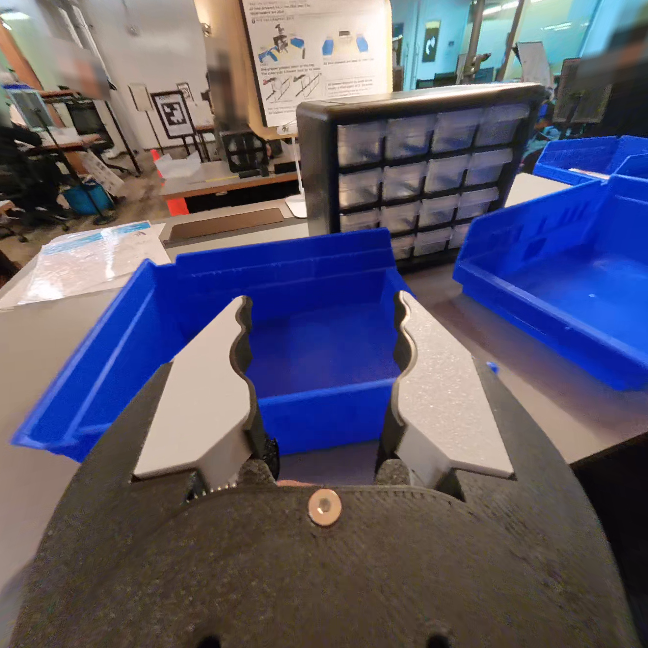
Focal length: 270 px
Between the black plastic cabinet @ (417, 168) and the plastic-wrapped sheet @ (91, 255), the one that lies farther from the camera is the plastic-wrapped sheet.
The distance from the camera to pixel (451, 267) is 43 centimetres.
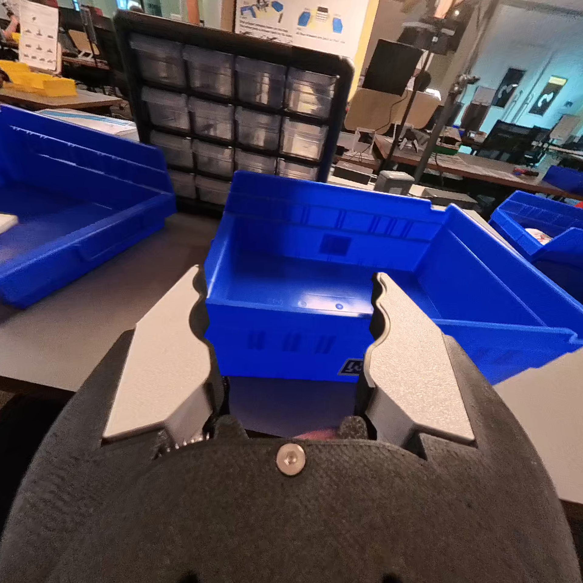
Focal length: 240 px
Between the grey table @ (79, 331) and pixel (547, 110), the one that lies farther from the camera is pixel (547, 110).
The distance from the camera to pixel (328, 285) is 32 centimetres.
